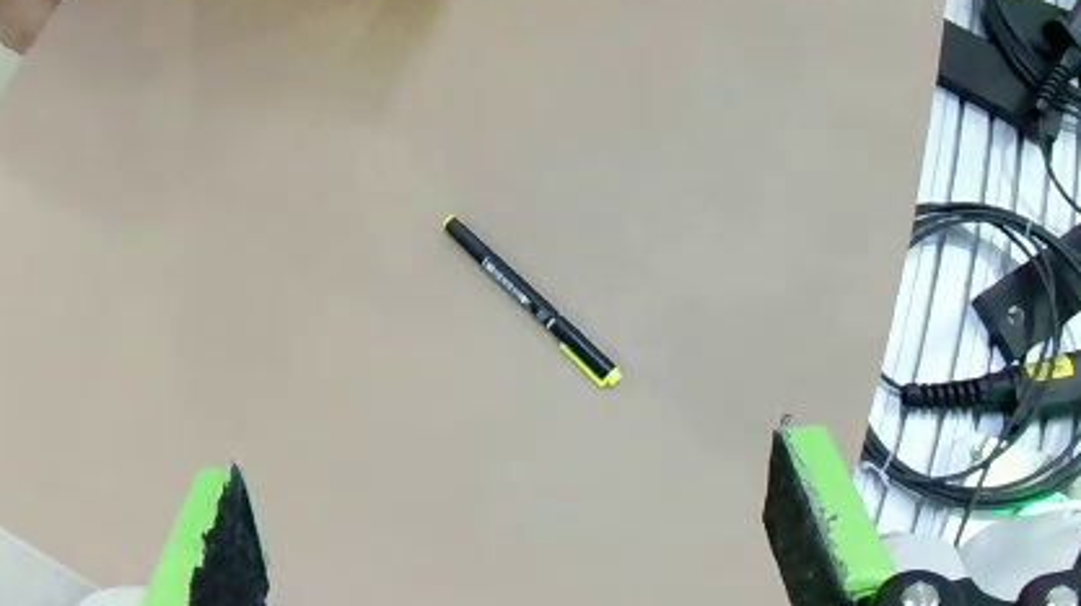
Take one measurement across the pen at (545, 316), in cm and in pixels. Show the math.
Real span: about 13.4 cm
Endpoints: (447, 218), (614, 384)
Apparent span = sqrt((614 - 447)^2 + (384 - 218)^2) = 235 px
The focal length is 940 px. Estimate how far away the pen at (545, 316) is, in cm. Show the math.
Distance from the camera = focal length * real span / apparent span = 940 * 13.4 / 235 = 53.6 cm
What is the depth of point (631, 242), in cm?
53.0
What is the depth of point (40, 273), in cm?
55.1
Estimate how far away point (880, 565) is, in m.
0.100
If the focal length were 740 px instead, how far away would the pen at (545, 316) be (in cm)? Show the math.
Distance from the camera = focal length * real span / apparent span = 740 * 13.4 / 235 = 42.2 cm
